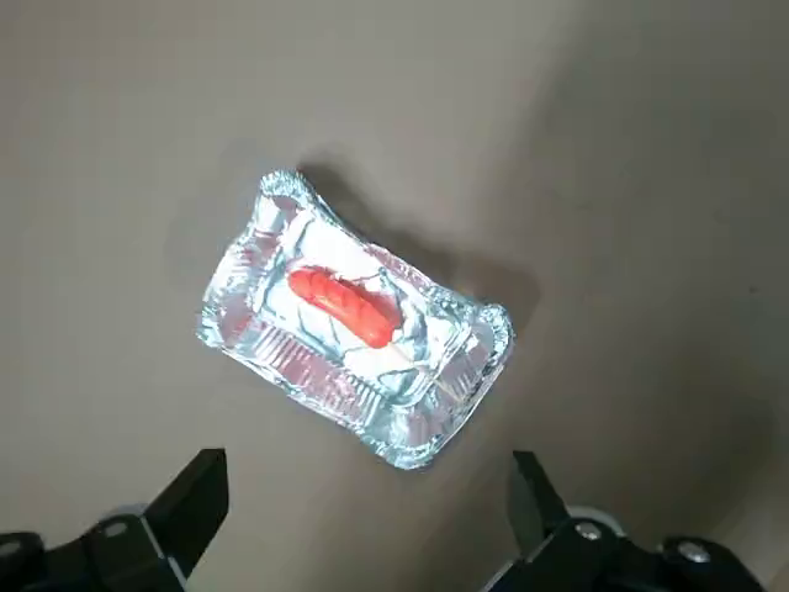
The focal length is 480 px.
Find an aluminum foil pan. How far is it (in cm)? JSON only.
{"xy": [403, 395], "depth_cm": 40.8}
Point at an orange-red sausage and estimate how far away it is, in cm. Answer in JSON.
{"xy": [316, 286], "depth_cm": 39.3}
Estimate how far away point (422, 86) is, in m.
0.366
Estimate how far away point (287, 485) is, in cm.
47.0
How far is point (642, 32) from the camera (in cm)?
34.1
